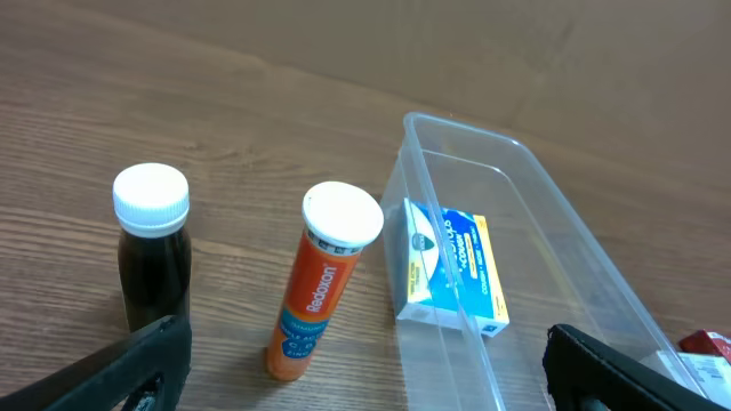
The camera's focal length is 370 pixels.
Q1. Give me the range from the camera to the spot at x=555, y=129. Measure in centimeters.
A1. 67.5 cm

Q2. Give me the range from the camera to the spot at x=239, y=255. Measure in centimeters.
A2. 28.4 cm

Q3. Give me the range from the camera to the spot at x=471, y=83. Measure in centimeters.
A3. 61.1 cm

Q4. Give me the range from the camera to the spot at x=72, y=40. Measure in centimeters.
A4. 42.7 cm

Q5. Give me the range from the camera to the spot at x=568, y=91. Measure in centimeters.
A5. 62.9 cm

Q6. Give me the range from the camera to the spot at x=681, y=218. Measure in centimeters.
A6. 60.9 cm

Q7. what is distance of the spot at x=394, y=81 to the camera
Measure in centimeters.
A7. 60.1 cm

